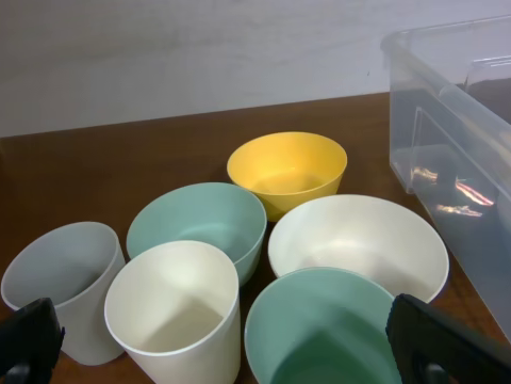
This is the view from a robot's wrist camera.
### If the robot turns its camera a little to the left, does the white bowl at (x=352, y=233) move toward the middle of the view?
no

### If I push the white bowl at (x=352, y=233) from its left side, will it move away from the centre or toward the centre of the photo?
away from the centre

